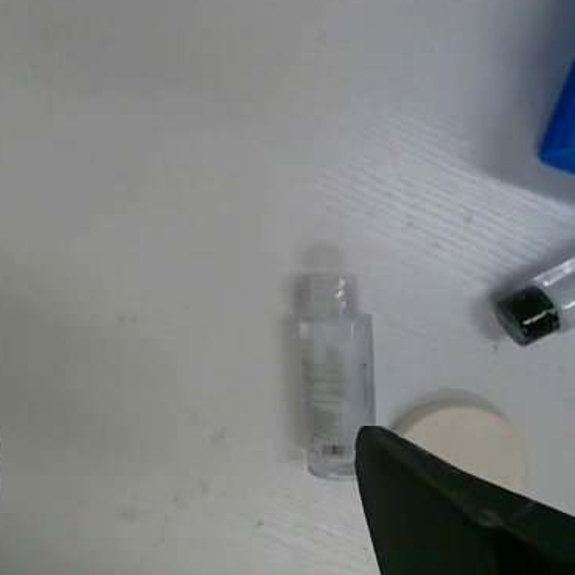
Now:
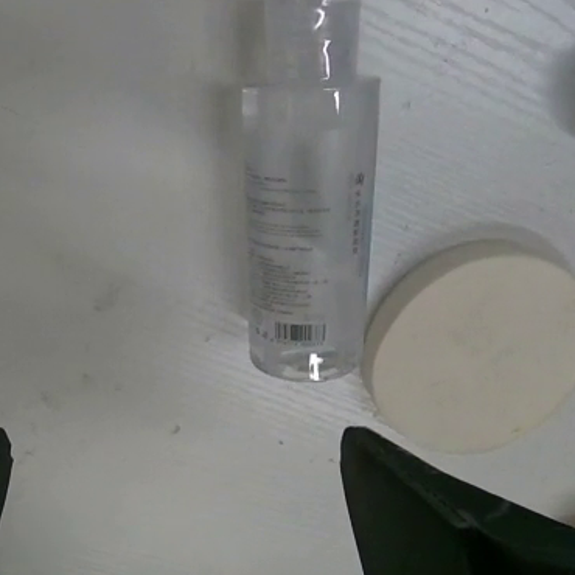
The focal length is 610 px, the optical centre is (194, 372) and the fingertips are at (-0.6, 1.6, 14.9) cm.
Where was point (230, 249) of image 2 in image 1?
[294, 407]
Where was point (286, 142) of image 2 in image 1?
[324, 347]
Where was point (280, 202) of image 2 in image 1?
[322, 377]
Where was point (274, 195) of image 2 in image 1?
[319, 373]
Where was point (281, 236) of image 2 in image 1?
[324, 395]
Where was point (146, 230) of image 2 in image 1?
[244, 395]
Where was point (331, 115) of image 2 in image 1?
[348, 335]
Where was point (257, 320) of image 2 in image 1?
[311, 445]
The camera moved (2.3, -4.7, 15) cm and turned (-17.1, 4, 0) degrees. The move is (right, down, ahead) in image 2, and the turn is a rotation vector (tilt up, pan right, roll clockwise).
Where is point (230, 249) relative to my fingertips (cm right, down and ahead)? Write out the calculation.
In image 1: (294, 407)
Lens distortion: small
Corrected for the turn = (294, 407) rotated by (17.1, -4, 0) degrees = (253, 222)
Shift in y = 222 - 249 = -27 px
Pixels from centre = 222 - 372 = -150 px
Depth = (focal length * move down - pixels from centre * move ahead) / shift = (610 * (-4.7) - (-150) * 15) / (-27) = (-2867 - (-2250)) / (-27) = -617 / (-27) = 22.9 cm
Right of the camera = (x - centre x) * depth / focal length = (230 - 194) * 22.9 / 610 = 1.4 cm
Down from the camera = (y - centre y) * depth / focal length = (249 - 372) * 22.9 / 610 = -4.6 cm
Offset = (right, down, depth) - fingertips = (1.4, -4.6, 22.9) - (-0.6, 1.6, 14.9) = (2.0, -6.2, 8.0) cm
Would the fingertips close on that exact spot? no
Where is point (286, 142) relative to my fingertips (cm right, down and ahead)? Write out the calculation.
In image 1: (324, 347)
Lens distortion: small, but the parallax is too slight for a reliable depth
Depth by eye ≈ 17.6 cm
Right of the camera = (x - centre x) * depth / focal length = (286 - 194) * 17.6 / 610 = 2.7 cm
Down from the camera = (y - centre y) * depth / focal length = (142 - 372) * 17.6 / 610 = -6.6 cm
Offset = (right, down, depth) - fingertips = (2.7, -6.6, 17.6) - (-0.6, 1.6, 14.9) = (3.3, -8.2, 2.7) cm
Would the fingertips close on that exact spot? no
